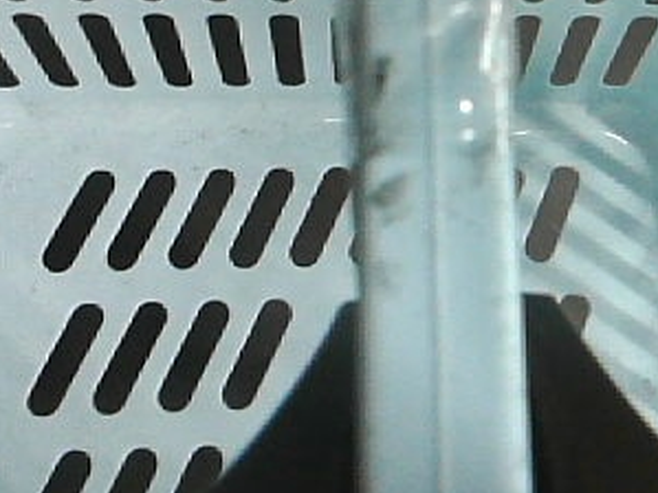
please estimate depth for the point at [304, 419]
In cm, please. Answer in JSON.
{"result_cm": 8.8}
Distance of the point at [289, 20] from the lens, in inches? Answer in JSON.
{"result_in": 11.5}
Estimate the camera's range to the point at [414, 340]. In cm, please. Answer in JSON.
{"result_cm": 8.5}
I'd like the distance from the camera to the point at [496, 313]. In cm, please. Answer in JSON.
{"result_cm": 8.6}
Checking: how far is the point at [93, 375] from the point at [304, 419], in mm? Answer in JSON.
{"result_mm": 246}
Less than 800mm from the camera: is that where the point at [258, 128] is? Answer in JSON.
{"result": true}
